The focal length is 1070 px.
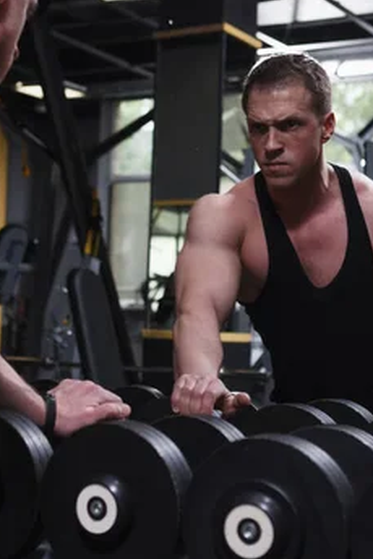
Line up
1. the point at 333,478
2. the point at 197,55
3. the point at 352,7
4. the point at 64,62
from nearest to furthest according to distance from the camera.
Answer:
the point at 333,478 → the point at 197,55 → the point at 352,7 → the point at 64,62

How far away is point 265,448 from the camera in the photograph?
1284mm

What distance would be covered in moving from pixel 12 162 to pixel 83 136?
0.74 m

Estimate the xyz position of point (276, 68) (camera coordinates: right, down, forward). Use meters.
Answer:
(0.18, -0.42, 2.12)

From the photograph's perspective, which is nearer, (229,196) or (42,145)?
(229,196)

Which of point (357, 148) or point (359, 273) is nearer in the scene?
point (359, 273)

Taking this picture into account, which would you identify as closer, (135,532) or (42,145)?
(135,532)

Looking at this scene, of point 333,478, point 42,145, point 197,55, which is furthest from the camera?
point 42,145

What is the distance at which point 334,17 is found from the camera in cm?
783

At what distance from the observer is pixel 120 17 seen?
7798mm

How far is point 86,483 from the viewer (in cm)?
138

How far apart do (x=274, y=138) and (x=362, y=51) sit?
670cm

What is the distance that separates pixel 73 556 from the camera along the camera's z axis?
1.40 meters

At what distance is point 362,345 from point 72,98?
27.3 ft

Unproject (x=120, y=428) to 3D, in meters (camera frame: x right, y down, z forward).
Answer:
(-0.08, 0.19, 1.38)

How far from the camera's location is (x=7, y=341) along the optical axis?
8279 millimetres

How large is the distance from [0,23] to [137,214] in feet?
29.4

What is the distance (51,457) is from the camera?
1438 millimetres

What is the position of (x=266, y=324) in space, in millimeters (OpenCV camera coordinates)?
(167, 95, 2245)

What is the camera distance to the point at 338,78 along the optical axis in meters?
9.15

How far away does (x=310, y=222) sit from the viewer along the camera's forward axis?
7.35ft

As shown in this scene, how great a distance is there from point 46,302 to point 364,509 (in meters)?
6.24

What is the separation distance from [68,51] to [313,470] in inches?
319
